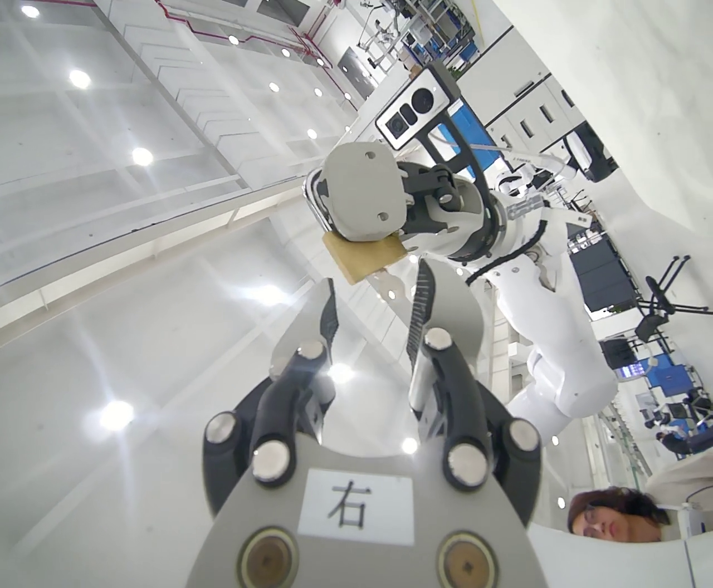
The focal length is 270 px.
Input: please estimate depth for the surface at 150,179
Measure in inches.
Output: about 123.8 inches
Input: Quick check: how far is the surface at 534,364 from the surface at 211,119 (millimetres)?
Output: about 4944 millimetres
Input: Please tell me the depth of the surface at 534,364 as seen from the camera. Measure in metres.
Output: about 0.414 metres
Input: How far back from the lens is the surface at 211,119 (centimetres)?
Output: about 384.7 centimetres
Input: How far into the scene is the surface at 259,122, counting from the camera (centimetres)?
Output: about 446.2 centimetres
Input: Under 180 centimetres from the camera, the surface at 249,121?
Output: nope
